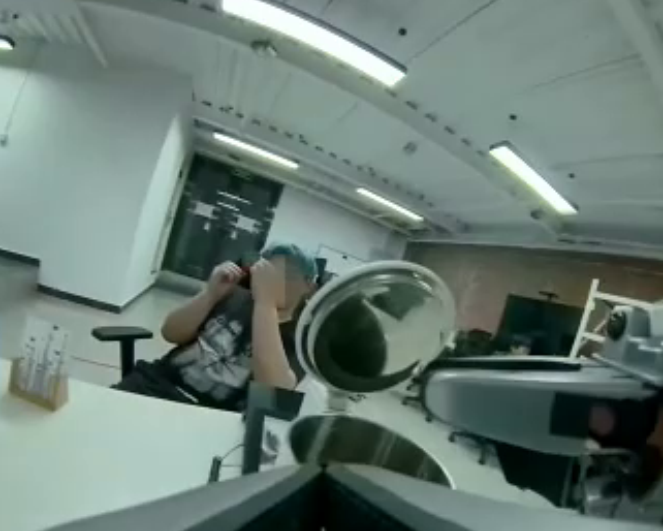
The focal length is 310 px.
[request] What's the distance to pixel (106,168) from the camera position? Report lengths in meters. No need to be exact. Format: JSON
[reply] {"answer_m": 2.98}
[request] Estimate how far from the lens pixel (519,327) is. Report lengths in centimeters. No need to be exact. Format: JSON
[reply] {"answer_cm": 356}
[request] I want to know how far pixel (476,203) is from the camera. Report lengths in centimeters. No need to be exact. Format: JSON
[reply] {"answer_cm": 445}
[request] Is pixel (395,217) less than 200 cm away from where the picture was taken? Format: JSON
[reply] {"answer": false}
